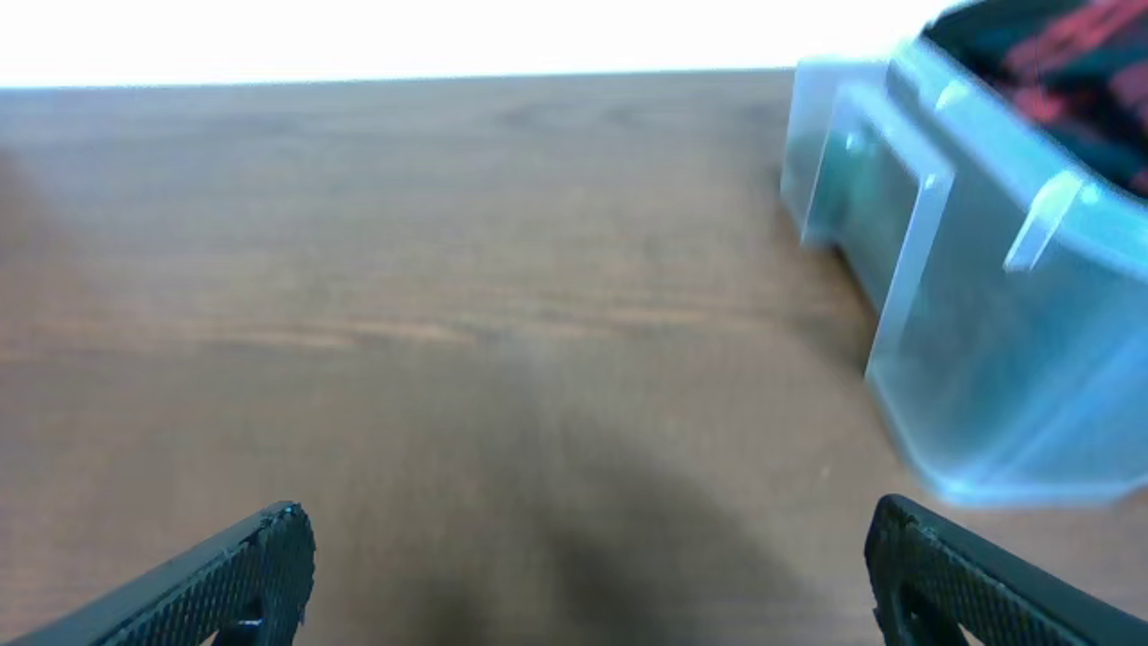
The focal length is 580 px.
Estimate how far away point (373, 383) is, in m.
0.275
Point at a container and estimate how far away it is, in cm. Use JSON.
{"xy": [991, 239], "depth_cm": 18.8}
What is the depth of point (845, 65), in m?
0.280
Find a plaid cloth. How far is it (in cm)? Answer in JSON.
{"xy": [1059, 52], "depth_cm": 24.7}
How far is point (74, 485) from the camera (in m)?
0.237
